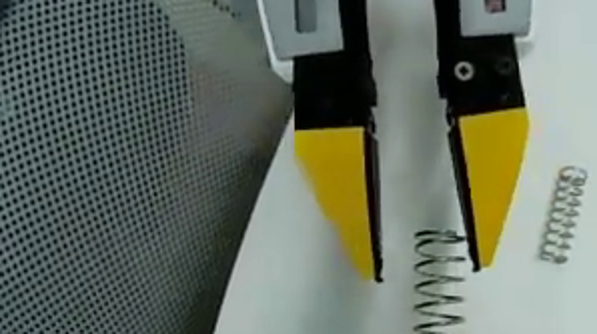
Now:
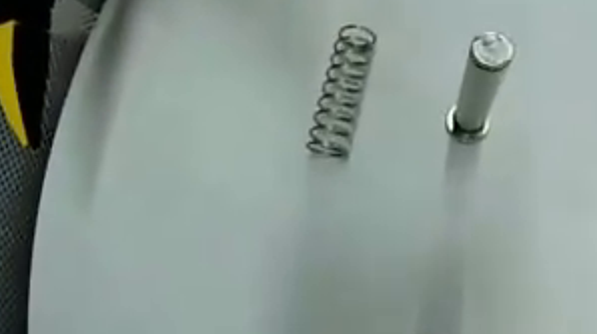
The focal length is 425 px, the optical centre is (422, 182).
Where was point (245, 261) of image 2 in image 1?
[484, 331]
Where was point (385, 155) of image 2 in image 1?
[588, 263]
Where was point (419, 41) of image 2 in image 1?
out of view
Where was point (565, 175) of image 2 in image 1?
out of view
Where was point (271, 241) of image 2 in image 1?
[506, 318]
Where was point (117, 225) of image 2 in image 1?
[356, 291]
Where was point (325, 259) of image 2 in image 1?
[544, 333]
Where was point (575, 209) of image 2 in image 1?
out of view
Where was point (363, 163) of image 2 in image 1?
[574, 268]
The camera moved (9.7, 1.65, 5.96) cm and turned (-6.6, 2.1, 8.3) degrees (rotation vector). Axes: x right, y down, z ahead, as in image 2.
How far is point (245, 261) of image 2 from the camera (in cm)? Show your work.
Match in image 1: (484, 331)
Lens distortion: too large to triangulate
Depth by eye ≈ 14.5 cm
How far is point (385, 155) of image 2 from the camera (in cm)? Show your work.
Match in image 1: (588, 263)
Lens distortion: too large to triangulate
Depth by eye ≈ 15.6 cm
